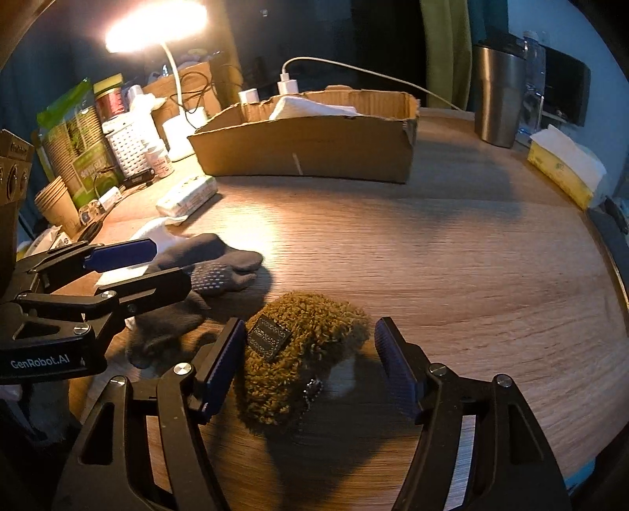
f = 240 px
Weighing point column 280, row 383 against point column 118, row 258 for camera distance, the nearer is point column 280, row 383.
The estimated depth of point column 150, row 429 from the camera is 10 centimeters.
Measured point to point, the tabletop seen at column 452, row 275 and point column 395, row 285 are 4 centimeters apart.
The segment joining point column 245, row 286 and point column 106, row 248 has a length of 11 centimeters.
The camera sees the tabletop seen at column 452, row 275 at a depth of 14 centimeters.
From the camera's viewpoint, the closer of point column 231, row 64 and point column 245, row 286 is point column 245, row 286.
The camera sees point column 106, row 248 at a depth of 13 centimeters.
